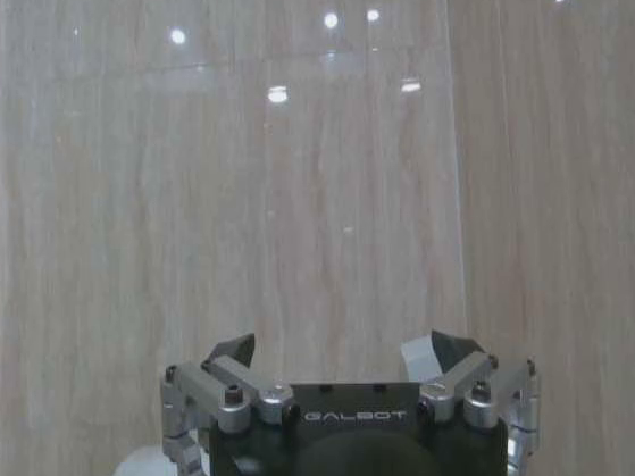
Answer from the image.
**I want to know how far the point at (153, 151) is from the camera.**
Around 83.9 centimetres.

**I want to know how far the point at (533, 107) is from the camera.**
Around 47.4 centimetres.

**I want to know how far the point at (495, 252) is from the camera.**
Around 60.3 centimetres.

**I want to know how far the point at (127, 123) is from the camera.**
Around 85.2 centimetres.

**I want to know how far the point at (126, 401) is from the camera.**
Around 79.6 centimetres.

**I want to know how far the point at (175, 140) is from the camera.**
Around 83.7 centimetres.

